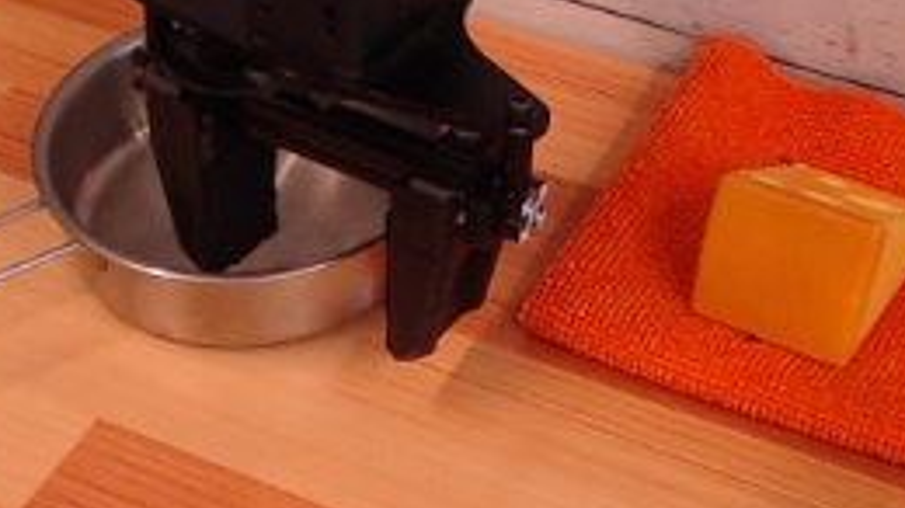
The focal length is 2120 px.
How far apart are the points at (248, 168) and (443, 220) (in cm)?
6.9
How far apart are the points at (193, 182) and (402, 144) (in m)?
0.052
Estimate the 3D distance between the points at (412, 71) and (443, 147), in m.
0.017
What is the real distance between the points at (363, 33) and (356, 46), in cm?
0.3
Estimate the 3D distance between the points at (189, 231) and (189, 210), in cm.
0.6
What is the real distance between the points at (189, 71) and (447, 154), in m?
0.063
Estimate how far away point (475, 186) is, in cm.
42.8
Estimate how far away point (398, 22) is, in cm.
42.8
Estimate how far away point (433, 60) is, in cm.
42.9
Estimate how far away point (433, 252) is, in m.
0.431
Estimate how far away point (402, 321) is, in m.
0.451
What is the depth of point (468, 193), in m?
0.427
